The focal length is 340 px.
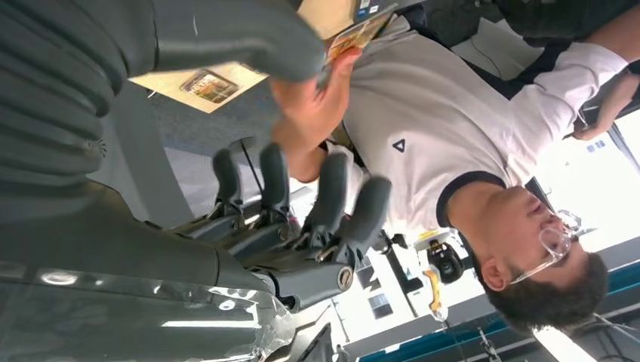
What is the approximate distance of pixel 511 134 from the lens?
67.0cm

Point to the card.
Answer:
[357, 35]
